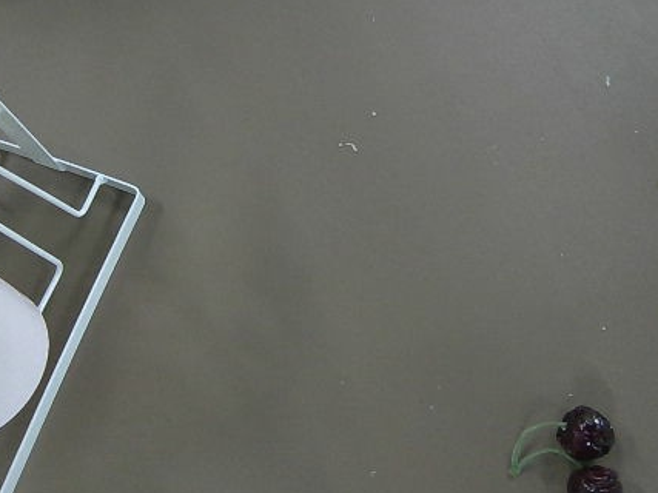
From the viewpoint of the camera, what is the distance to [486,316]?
0.402 metres

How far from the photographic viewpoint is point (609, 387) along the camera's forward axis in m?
0.392

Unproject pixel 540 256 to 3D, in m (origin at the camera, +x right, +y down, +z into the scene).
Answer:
(0.120, 0.005, 0.412)

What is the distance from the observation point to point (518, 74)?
445mm

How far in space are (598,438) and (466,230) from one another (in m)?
0.128

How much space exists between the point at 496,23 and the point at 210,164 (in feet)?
0.667

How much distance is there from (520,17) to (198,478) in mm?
338

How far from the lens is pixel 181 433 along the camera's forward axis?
382 mm

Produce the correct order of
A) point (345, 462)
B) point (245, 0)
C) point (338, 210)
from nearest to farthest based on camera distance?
point (345, 462)
point (338, 210)
point (245, 0)

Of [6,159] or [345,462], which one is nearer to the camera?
[345,462]

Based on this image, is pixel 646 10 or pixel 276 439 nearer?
pixel 276 439

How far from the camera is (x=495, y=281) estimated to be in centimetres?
40.8

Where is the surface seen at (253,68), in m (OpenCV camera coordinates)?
(-0.048, -0.112, 0.445)

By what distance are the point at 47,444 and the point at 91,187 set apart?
0.146 meters

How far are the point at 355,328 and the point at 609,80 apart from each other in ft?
0.727

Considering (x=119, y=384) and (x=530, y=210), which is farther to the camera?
(x=530, y=210)

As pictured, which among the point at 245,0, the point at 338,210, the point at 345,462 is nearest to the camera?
the point at 345,462

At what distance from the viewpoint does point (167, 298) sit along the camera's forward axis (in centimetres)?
40.3

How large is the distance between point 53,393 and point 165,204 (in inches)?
4.78

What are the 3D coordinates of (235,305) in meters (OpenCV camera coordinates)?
(-0.053, 0.033, 0.402)

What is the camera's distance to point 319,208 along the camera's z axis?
419mm

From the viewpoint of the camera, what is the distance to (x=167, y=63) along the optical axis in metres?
0.446

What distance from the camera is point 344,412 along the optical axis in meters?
0.387
